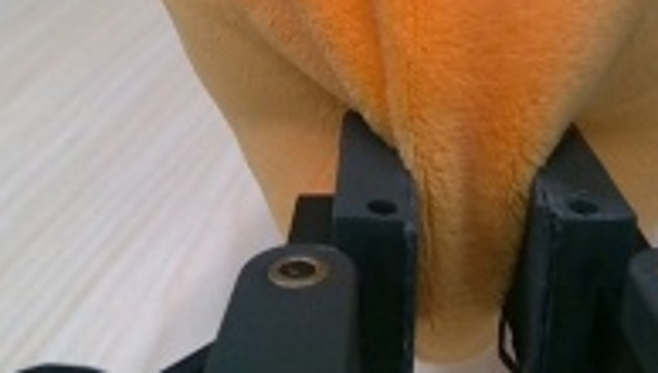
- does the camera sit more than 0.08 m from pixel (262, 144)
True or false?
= true
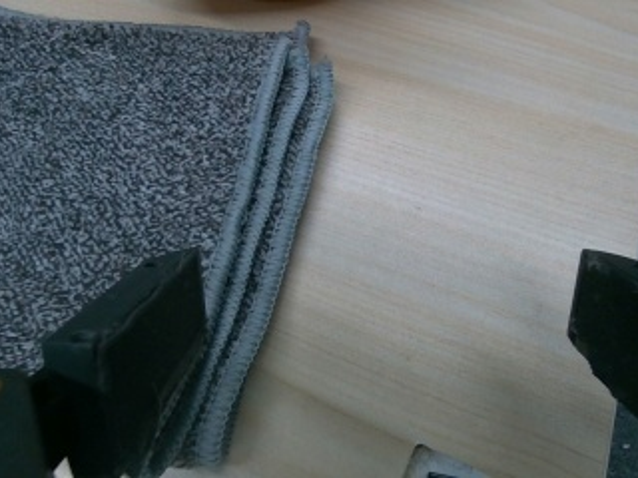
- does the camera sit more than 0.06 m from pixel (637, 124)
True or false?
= true
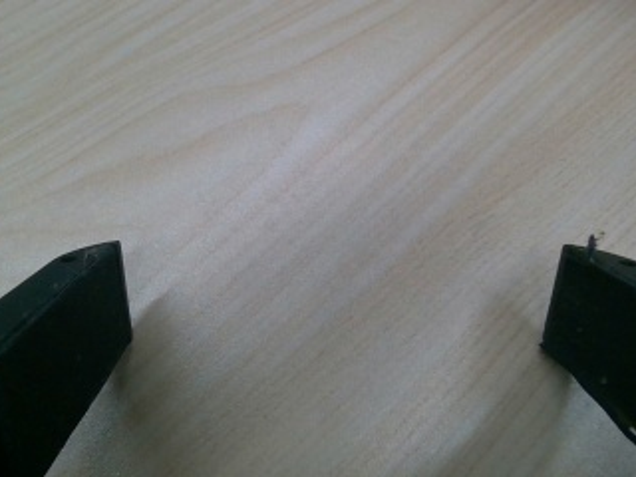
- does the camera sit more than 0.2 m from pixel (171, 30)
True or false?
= false
